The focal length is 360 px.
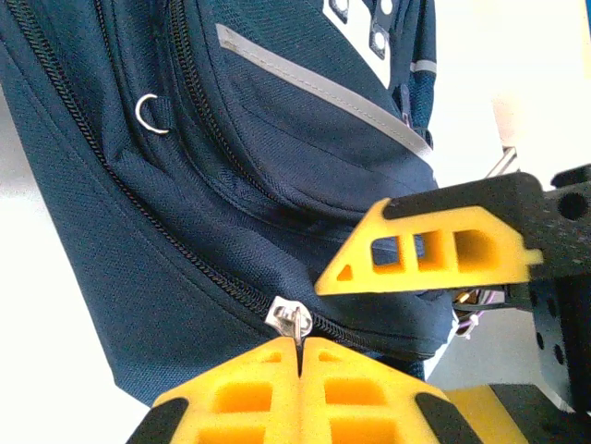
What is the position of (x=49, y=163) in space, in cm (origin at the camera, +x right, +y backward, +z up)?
(-7.0, -10.2, 1.6)

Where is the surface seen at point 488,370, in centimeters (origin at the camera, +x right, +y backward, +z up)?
(28.9, -54.3, -22.7)

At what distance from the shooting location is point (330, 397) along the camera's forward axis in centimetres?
7.0

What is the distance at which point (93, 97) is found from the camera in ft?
0.343

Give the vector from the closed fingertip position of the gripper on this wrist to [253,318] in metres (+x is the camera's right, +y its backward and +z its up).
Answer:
(-0.014, -0.011, 0.006)

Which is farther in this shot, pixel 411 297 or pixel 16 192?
pixel 16 192

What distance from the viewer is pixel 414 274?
103 mm

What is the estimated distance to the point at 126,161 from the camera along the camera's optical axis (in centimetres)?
10.3

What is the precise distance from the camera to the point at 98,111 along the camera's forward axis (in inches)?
4.12

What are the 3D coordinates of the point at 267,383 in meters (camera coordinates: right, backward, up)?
(-0.006, -0.070, -0.032)

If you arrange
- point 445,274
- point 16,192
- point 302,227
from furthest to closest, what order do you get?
point 16,192 → point 302,227 → point 445,274

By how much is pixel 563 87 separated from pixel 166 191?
67.5 centimetres

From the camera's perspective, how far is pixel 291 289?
108 mm

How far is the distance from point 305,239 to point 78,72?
0.091m

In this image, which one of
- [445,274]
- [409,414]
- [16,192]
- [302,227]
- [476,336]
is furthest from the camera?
[476,336]

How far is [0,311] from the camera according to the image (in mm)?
178

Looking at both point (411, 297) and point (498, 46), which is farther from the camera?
point (498, 46)

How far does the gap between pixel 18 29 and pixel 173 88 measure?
4.4cm

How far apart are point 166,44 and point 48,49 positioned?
0.032 metres

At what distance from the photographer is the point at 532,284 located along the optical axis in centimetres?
13.6

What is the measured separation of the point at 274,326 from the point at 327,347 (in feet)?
0.068

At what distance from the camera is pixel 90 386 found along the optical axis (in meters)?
0.202

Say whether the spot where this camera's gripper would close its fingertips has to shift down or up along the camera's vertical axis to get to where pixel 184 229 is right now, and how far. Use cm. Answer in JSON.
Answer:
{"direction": "up", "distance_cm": 3.2}

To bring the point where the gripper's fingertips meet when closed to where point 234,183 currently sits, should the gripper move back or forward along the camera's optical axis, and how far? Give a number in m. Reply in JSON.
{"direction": "forward", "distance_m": 0.028}

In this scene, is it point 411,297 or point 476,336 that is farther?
point 476,336

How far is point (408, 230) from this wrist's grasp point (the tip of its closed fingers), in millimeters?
44

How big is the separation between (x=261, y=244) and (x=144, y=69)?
0.065 meters
